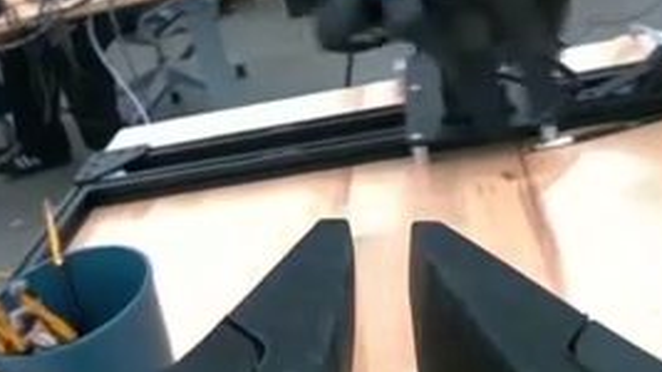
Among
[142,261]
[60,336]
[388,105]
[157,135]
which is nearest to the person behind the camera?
[60,336]

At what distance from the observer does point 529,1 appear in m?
0.391

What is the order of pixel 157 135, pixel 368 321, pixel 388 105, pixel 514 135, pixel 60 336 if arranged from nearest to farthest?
pixel 60 336 < pixel 368 321 < pixel 514 135 < pixel 388 105 < pixel 157 135

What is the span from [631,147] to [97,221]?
0.455 m

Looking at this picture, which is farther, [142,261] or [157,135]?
[157,135]

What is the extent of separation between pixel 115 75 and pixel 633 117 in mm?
2007

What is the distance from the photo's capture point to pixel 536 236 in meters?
0.551

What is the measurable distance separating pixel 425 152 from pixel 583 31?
261.9 centimetres

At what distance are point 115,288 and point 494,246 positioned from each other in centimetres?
26.2

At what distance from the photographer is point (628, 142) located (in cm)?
63.3

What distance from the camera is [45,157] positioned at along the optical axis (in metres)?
3.102

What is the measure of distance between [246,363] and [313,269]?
0.074ft

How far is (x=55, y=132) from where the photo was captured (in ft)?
10.041

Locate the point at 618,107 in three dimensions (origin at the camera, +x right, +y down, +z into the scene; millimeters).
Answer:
(235, -65, 659)

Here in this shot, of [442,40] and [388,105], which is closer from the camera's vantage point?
[442,40]

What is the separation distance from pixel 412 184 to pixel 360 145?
0.242ft

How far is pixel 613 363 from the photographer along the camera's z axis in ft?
0.222

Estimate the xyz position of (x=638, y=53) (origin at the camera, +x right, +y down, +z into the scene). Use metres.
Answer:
(0.288, -0.125, 0.751)

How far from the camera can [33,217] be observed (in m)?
2.756

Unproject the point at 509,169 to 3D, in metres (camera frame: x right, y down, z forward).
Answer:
(0.140, -0.014, 0.636)

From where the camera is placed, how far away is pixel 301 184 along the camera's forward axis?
2.277ft

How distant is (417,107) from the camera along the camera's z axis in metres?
0.720

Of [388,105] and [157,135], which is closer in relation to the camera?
[388,105]
